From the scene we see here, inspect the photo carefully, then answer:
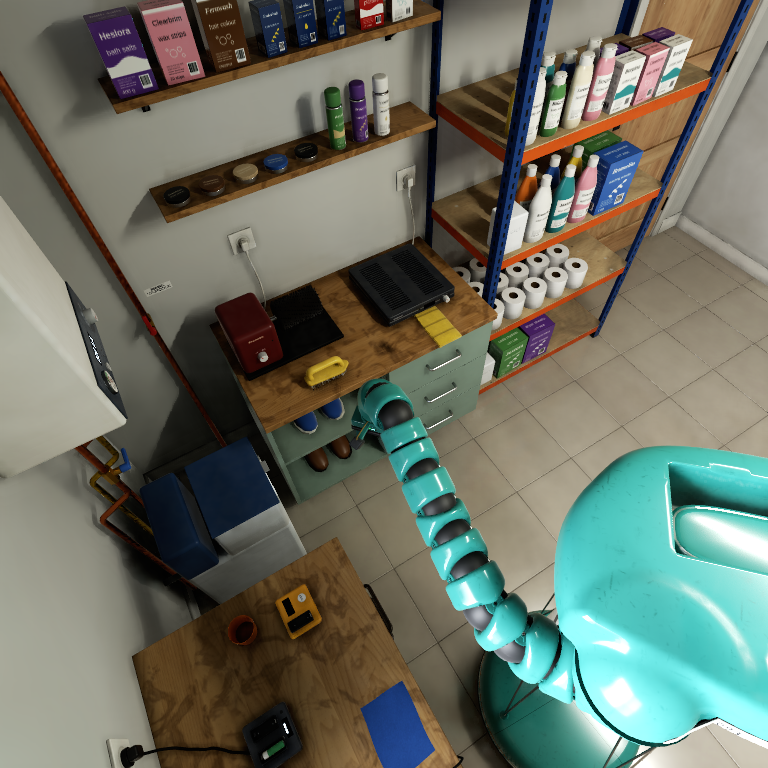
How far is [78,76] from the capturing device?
3.971 ft

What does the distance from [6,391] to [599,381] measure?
2.538 m

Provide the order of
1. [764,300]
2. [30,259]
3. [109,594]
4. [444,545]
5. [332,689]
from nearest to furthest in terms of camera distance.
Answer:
[444,545] < [30,259] < [332,689] < [109,594] < [764,300]

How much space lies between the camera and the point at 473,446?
2.493 m

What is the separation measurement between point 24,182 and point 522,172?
1808 millimetres

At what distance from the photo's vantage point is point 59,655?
3.282 feet

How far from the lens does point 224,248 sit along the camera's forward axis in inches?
68.75

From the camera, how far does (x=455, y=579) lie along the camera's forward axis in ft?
2.951

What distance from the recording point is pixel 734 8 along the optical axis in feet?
7.403

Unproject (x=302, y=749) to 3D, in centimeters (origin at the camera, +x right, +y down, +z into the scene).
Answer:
(-18.9, 85.0, 117.8)

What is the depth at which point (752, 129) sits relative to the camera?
2.754m

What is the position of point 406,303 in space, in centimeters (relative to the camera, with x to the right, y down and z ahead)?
(8.6, -30.6, 192.7)

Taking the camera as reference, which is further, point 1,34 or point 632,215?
point 632,215

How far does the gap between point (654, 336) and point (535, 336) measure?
2.799 ft

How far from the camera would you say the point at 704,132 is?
2.785 metres

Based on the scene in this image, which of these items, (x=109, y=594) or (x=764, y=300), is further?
(x=764, y=300)

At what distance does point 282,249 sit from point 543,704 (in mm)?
1825

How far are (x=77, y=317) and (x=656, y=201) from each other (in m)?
2.193

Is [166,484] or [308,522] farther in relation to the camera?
[308,522]

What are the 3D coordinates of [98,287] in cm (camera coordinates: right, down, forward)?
(-90.6, -30.6, 160.8)

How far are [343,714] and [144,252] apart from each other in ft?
4.702

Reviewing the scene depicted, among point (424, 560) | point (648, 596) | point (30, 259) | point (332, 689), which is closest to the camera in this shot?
point (648, 596)

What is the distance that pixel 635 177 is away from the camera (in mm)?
2139
